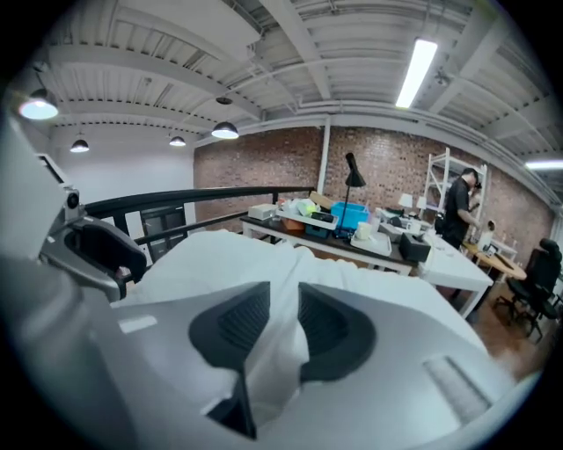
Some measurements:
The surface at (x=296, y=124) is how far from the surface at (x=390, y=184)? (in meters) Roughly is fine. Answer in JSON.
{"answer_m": 2.43}
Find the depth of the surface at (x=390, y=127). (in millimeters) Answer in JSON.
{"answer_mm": 1854}
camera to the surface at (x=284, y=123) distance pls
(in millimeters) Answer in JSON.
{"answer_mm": 2871}
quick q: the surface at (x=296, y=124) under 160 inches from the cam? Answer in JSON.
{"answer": true}
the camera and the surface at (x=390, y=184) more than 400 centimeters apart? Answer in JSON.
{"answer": false}
